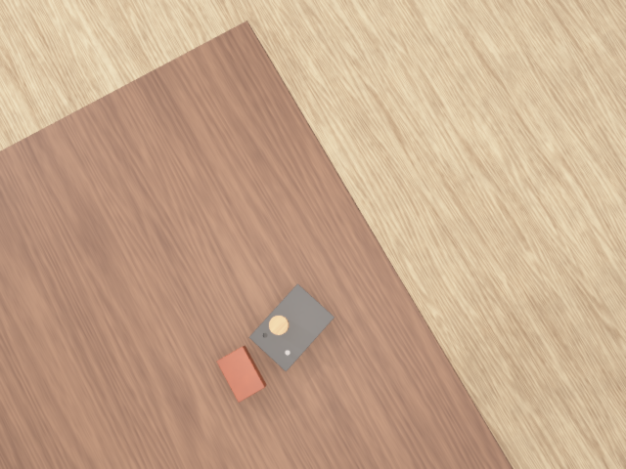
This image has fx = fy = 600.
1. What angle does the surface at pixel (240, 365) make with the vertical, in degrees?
90 degrees
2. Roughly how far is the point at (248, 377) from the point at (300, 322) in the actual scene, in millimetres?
109mm
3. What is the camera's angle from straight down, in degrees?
8 degrees
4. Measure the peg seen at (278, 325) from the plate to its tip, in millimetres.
37mm
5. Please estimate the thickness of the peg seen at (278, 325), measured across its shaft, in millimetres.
27mm
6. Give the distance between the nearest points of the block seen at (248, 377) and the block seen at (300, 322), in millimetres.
14mm
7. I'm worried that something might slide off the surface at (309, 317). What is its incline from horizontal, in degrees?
0 degrees
